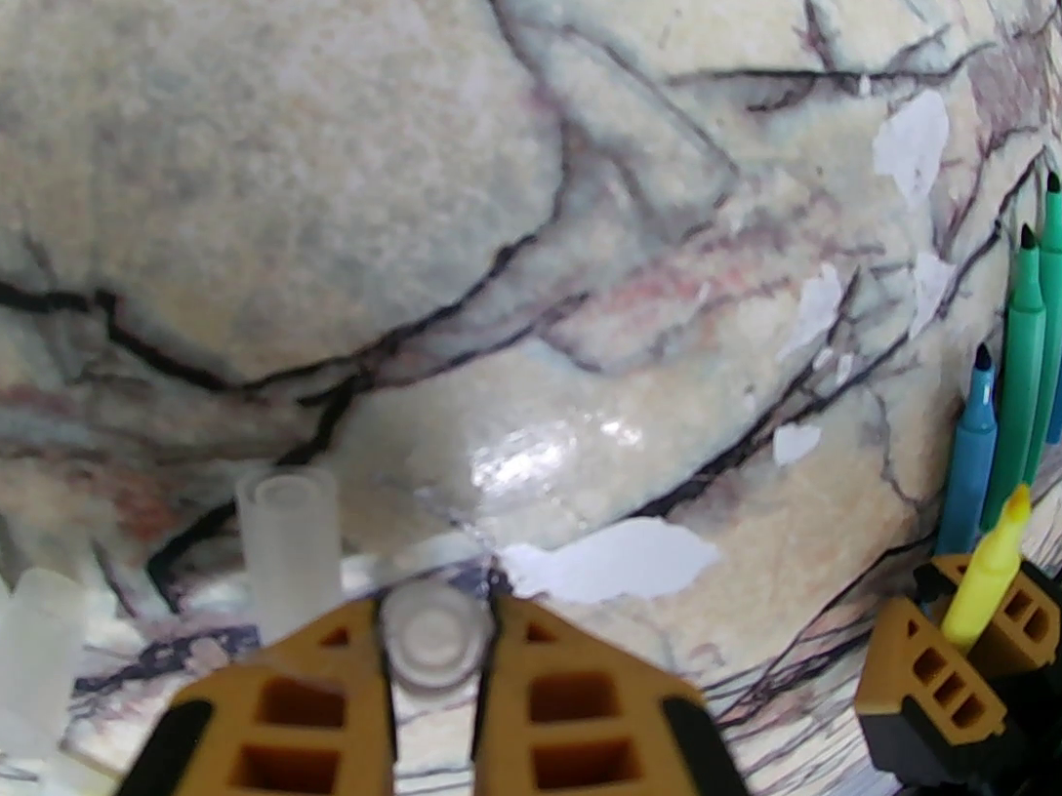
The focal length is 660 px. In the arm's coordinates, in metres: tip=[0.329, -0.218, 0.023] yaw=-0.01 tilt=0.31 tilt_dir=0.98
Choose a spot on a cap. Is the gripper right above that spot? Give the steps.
Cap: at (436, 631)
Going straight down, the gripper lands at: (384, 555)
Offset right in the image ≈ 0.002 m
Offset up in the image ≈ 0.007 m, ignoring height (the point only appears below the landing spot because of the viewpoint)
Image right, in the arm's axes = (cos(yaw), sin(yaw)) = (cos(-0.01), sin(-0.01)) = (1.000, -0.010)
Image up, in the arm's axes = (-sin(yaw), cos(yaw)) = (0.010, 1.000)
Move = offset right × image right + offset up × image up = 0.002 × (1.000, -0.010) + 0.007 × (0.010, 1.000) = (0.002, 0.007) m
New position = tip + move = (0.329, -0.218) + (0.002, 0.007) = (0.331, -0.211) m
Length of the move = √(0.002² + 0.007²) = 0.007 m
Lined up (within 0.02 m)? 0.007 < 0.02, so yes
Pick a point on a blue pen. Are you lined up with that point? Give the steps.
Blue pen: at (957, 540)
Going straight down, the gripper lands at: (384, 555)
Offset right in the image ≈ 0.183 m
Offset up in the image ≈ -0.038 m, ignoring height (the point only appears above the landing spot because of the viewpoint)
Image right, in the arm's axes = (cos(yaw), sin(yaw)) = (cos(-0.01), sin(-0.01)) = (1.000, -0.010)
Image up, in the arm's axes = (-sin(yaw), cos(yaw)) = (0.010, 1.000)
Move = offset right × image right + offset up × image up = 0.183 × (1.000, -0.010) + (-0.038) × (0.010, 1.000) = (0.183, -0.040) m
New position = tip + move = (0.329, -0.218) + (0.183, -0.040) = (0.512, -0.258) m
Length of the move = √(0.183² + (-0.040)²) = 0.187 m
Lined up (within 0.02 m)? 0.187 ≥ 0.02, so no
